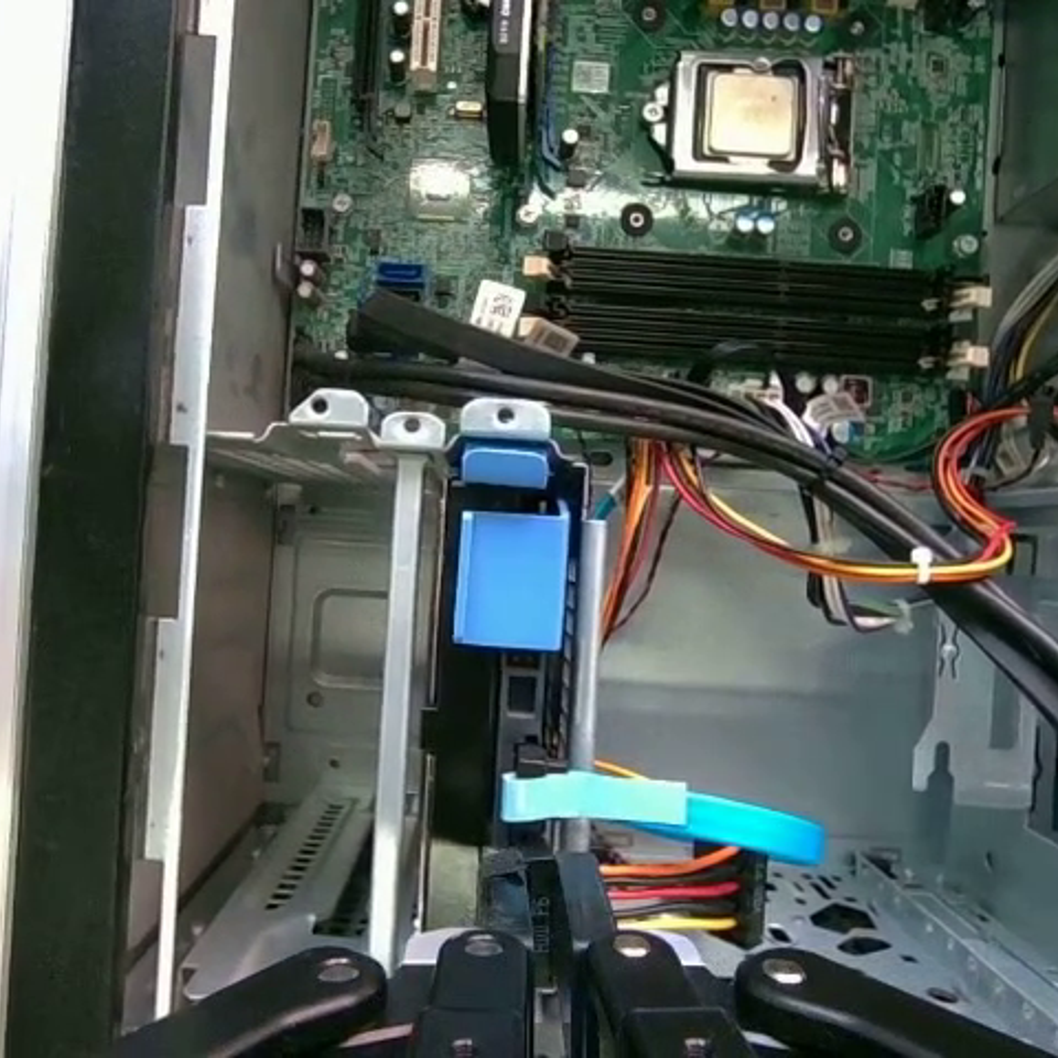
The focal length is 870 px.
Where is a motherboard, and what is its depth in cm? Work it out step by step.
Location: (673, 186)
Edge pixels: (301, 203), (984, 232)
Span in the image = sqrt((984 - 301)**2 + (232 - 203)**2) = 684 px
Physical span ~ 24.5 cm
Depth = focal length * physical span / span in the image = 870 * 24.5 / 684 = 31.2 cm
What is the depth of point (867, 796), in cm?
32.6
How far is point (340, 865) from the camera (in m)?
0.245
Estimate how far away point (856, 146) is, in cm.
31.2
